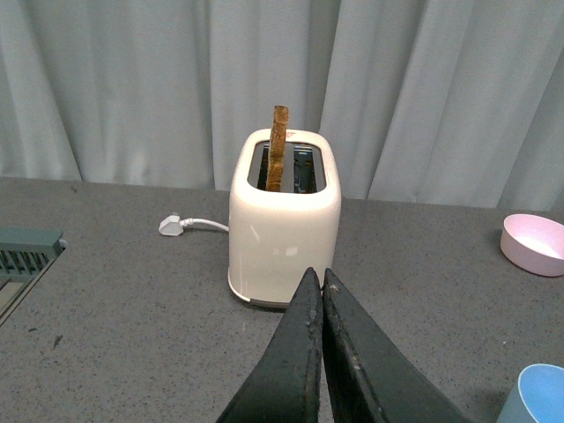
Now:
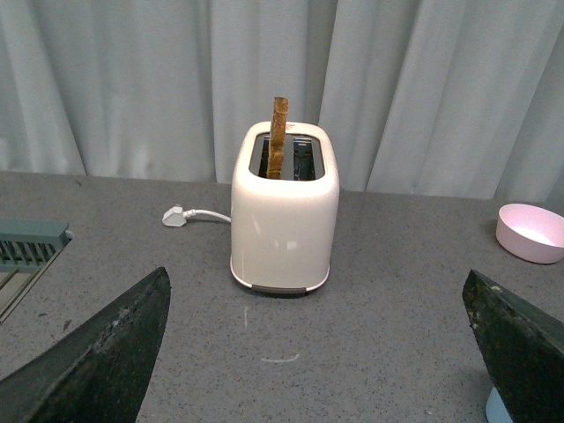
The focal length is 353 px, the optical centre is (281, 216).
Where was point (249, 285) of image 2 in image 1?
[248, 299]
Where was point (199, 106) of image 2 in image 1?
[197, 111]
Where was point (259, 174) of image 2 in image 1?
[258, 184]
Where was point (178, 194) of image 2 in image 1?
[175, 201]
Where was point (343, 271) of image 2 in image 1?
[344, 284]
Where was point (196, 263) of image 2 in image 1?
[192, 274]
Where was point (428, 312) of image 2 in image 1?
[432, 328]
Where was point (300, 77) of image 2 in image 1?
[301, 83]
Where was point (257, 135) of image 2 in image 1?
[256, 143]
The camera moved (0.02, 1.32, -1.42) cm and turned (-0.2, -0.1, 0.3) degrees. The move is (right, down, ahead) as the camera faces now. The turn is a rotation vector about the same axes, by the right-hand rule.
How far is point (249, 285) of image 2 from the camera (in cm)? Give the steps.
In image 1: (248, 299)
Lens distortion: small
Without the rotation = (248, 299) rotated by (0.2, 0.1, -0.3) degrees = (249, 298)
Disparity in y = 298 - 285 = 13 px
Pixels from centre = 298 - 216 = 82 px
Depth = (focal length * move down - pixels from centre * move ahead) / disparity = (353 * 1.32 - 82 * (-1.42)) / 13 = (465.96 - (-116.44)) / 13 = 582.4 / 13 = 44.8 cm
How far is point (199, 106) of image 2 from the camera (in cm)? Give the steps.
In image 1: (197, 111)
Lens distortion: small
Without the rotation = (197, 111) rotated by (0.2, 0.1, -0.3) degrees = (197, 110)
Disparity in y = 110 - 106 = 4 px, too small to triangulate
Depth by eye ~ 63.3 cm
